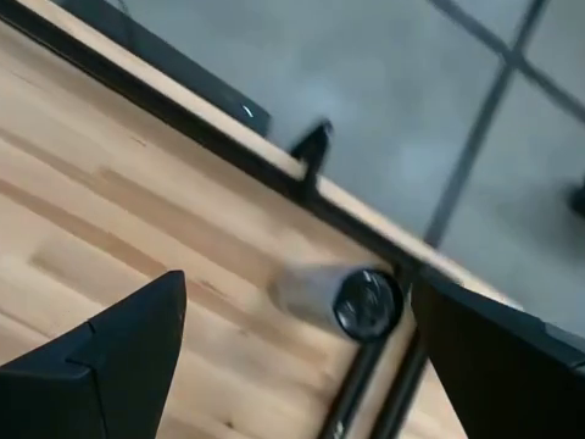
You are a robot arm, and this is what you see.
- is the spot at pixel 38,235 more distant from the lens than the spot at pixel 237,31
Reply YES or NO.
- NO.
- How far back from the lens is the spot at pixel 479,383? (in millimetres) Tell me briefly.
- Close to 82 millimetres.
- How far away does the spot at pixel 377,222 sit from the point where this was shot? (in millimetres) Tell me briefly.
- 453 millimetres, roughly.
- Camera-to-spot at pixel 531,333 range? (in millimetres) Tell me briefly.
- 74 millimetres from the camera.
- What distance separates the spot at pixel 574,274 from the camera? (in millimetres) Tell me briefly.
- About 1677 millimetres from the camera.
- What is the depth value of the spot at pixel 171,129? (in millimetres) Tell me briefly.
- Estimated at 401 millimetres.
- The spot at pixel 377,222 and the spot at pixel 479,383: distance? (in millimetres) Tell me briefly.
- ~376 millimetres
